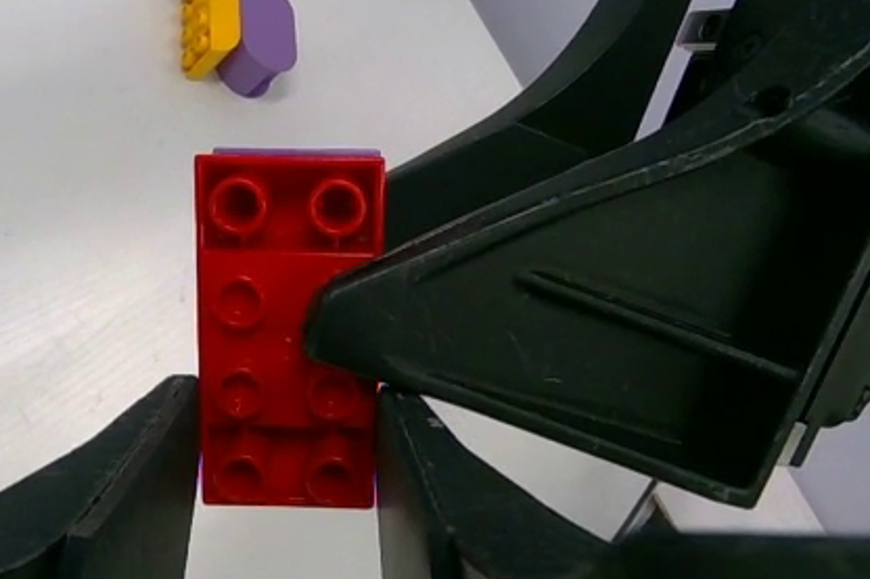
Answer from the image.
Question: How far does the purple lego at pixel (268, 49) sit from the gripper fingertips?
A. 19 cm B. 68 cm C. 127 cm D. 36 cm
Answer: D

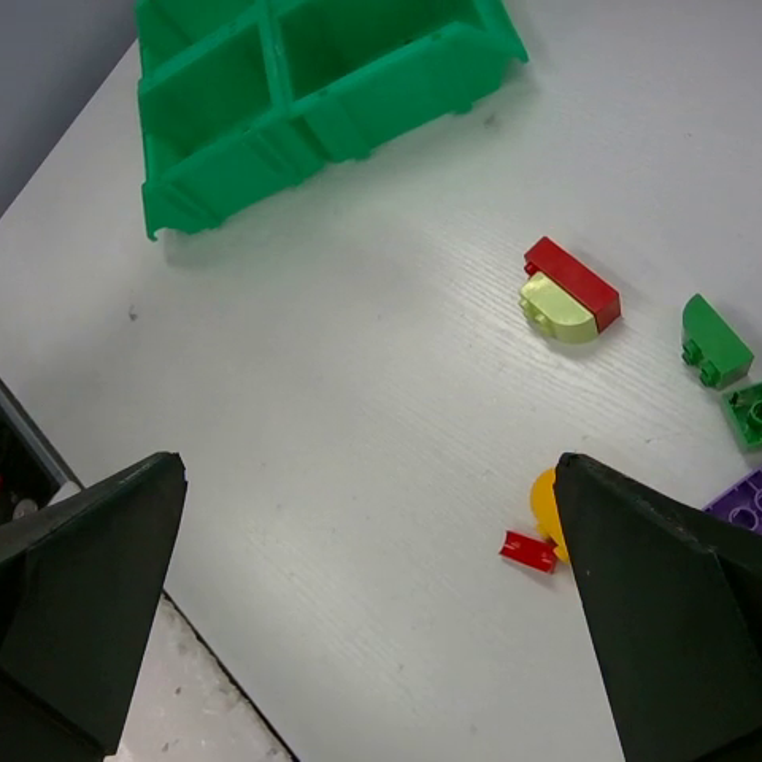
Question: How far does the green curved brick at pixel (715, 350) sit from the gripper fingertips?
A. 7 cm B. 27 cm C. 54 cm D. 14 cm
Answer: B

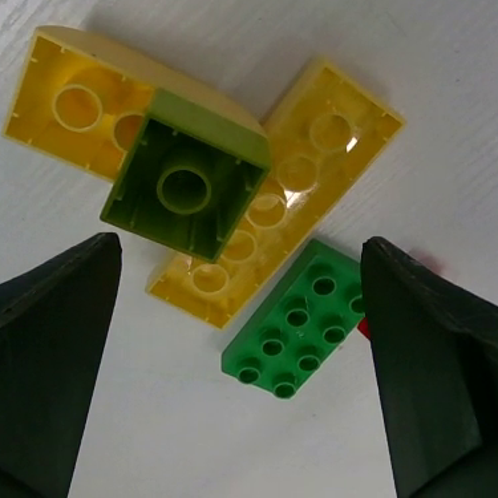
Question: How far does the green brick at pixel (310, 312) sit from the gripper fingertips?
A. 33 cm B. 10 cm C. 18 cm D. 5 cm
Answer: D

